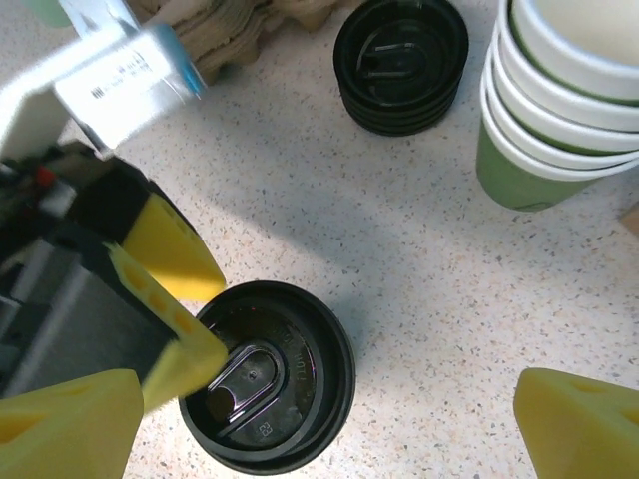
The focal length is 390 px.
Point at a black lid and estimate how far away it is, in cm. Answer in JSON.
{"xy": [400, 54], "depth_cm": 27.9}
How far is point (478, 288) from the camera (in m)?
0.27
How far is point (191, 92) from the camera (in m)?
0.13
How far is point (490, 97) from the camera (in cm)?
17.9
